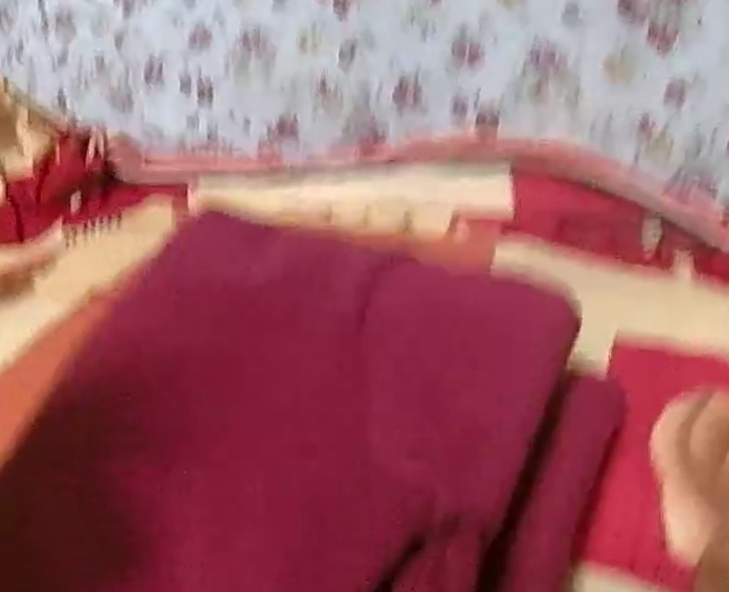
<question>how much further is the surface at (353,296) than the surface at (341,385) from the cam
[inches] Just the number.</question>
<answer>1.5</answer>
<question>Give me the range from the camera to the surface at (438,4). [inches] Just the number.</question>
<answer>20.2</answer>
<question>camera to the surface at (373,544) distance pls
[inches] Just the number.</question>
<answer>6.4</answer>
<question>What's the z-distance of the surface at (5,63) from the camera? [inches] Just the number.</question>
<answer>28.2</answer>
